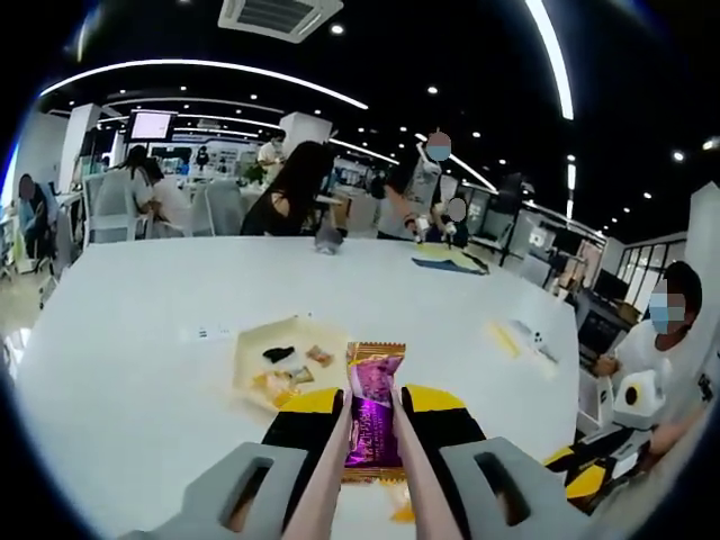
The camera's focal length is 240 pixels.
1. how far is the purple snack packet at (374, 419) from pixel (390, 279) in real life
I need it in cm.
73.0 cm
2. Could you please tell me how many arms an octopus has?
An octopus has eight arms.
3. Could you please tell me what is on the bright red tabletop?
The tabletop is actually white; it holds a tray of small items, among other things.
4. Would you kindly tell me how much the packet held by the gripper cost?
Sorry, the photo can't show its price.
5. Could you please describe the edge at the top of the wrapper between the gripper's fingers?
The top edge is a crimped, gold-coloured strip.
